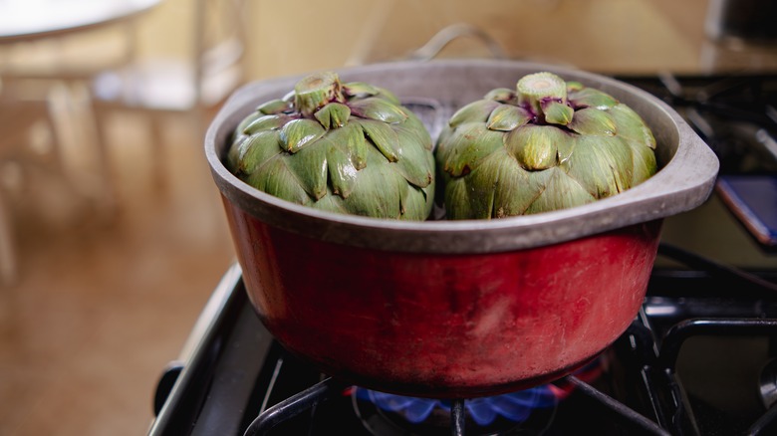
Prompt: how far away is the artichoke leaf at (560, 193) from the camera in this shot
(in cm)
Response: 59.5cm

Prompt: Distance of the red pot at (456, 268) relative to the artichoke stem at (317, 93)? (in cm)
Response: 15.4cm

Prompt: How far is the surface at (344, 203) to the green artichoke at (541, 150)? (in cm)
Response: 11.2cm

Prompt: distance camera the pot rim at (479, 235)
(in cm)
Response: 51.7cm

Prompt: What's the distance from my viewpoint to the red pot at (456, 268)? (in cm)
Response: 53.3cm

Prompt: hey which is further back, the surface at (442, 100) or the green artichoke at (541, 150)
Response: the surface at (442, 100)

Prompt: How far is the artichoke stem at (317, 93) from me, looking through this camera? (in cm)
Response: 62.8cm

